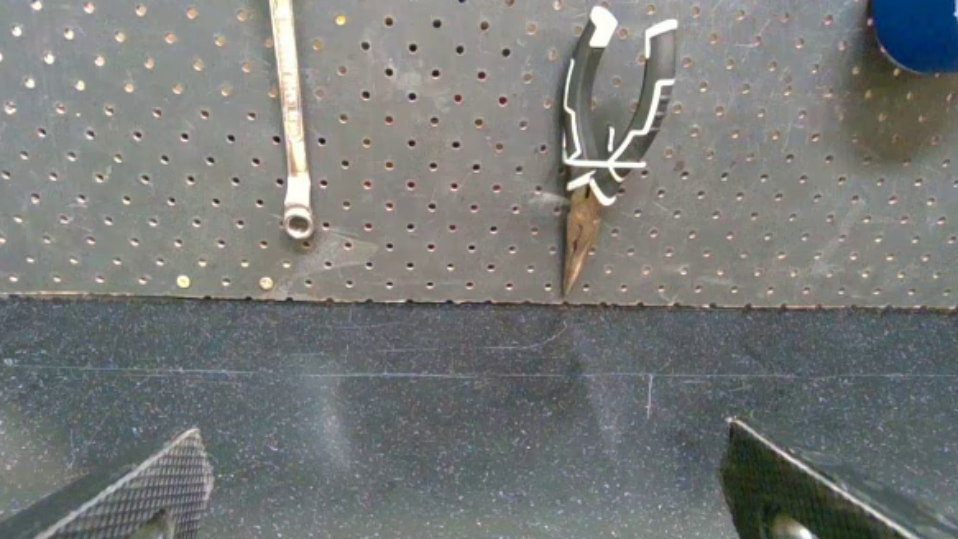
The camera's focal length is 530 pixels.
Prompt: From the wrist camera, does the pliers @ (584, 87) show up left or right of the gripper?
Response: For the pliers @ (584, 87), it's right.

